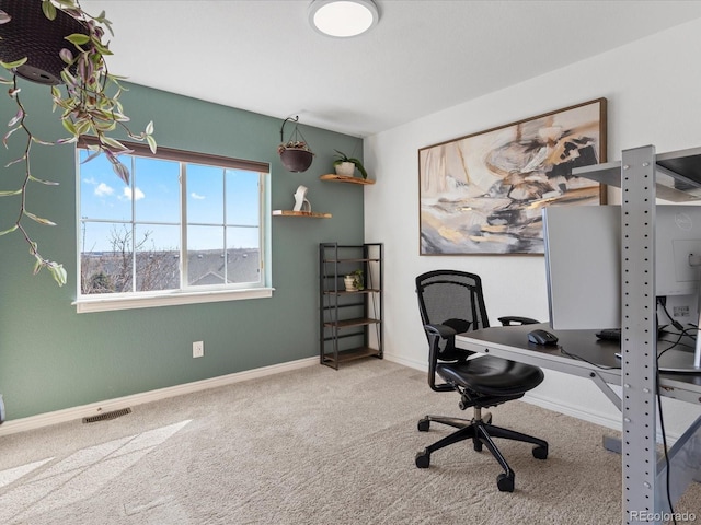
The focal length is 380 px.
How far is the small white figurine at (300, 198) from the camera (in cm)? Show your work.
Edge pixels: (301, 185), (301, 211)
Physical size ≈ 24.5 cm
Size in pixels = 211 − 185 = 26 px
Distance from the camera = focal length × physical size ÷ size in pixels = 380 × 24.5 ÷ 26 = 358.1 cm
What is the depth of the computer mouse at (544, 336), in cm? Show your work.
Edge pixels: (527, 334), (558, 341)
Physical size ≈ 11.0 cm
Size in pixels = √((558 − 527)² + (341 − 334)²) = 32 px
Distance from the camera = focal length × physical size ÷ size in pixels = 380 × 11.0 ÷ 32 = 130.6 cm
